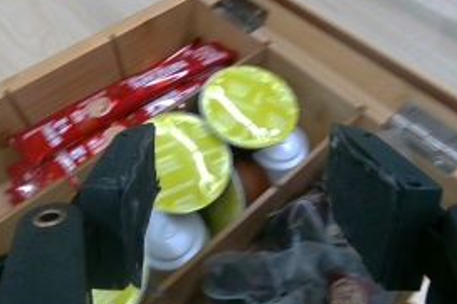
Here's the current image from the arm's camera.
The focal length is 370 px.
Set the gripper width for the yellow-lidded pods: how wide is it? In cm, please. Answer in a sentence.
Width-wise, the yellow-lidded pods comes in at 5.5 cm.
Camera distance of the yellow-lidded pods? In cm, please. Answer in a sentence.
The camera sees the yellow-lidded pods at a depth of 19.8 cm.
